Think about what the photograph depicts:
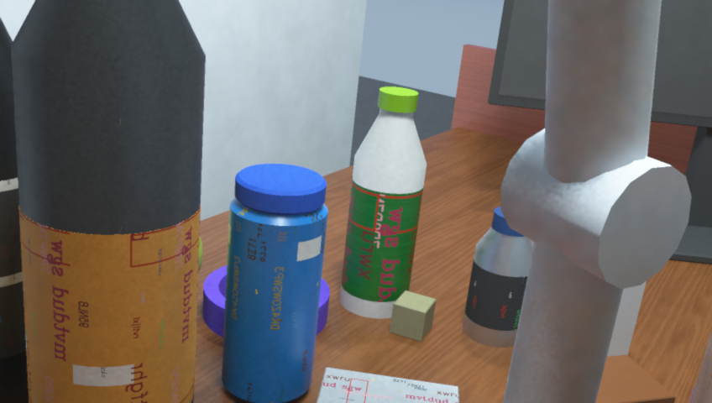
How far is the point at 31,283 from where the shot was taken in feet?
1.232

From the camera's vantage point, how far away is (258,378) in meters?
0.489

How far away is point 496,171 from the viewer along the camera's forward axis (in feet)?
3.447

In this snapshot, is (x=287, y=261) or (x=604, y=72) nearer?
(x=604, y=72)

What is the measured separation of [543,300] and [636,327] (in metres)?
0.367

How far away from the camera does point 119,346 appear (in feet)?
1.236

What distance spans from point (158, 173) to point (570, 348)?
0.201 m

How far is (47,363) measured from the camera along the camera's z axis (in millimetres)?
383

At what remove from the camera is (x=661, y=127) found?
1.093 meters

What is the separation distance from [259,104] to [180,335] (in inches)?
30.98

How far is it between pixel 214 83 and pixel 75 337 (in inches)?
28.62

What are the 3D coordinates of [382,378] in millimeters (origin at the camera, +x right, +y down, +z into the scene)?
(17, 115, 500)

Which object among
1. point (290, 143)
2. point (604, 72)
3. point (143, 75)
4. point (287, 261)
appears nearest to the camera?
point (604, 72)

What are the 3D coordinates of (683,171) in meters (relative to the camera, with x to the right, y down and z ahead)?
(0.463, -0.042, 1.091)

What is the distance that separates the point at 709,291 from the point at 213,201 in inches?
26.51

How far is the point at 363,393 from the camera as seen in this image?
48.2 centimetres

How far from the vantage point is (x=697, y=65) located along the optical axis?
82.1 cm

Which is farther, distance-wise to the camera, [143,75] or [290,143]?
[290,143]

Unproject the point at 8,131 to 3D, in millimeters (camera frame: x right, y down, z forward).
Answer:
(-186, -38, 414)

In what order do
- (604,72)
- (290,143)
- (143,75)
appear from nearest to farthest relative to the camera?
1. (604,72)
2. (143,75)
3. (290,143)

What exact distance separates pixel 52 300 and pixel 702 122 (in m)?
0.718

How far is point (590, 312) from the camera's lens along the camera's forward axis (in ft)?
1.082

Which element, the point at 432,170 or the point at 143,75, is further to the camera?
the point at 432,170
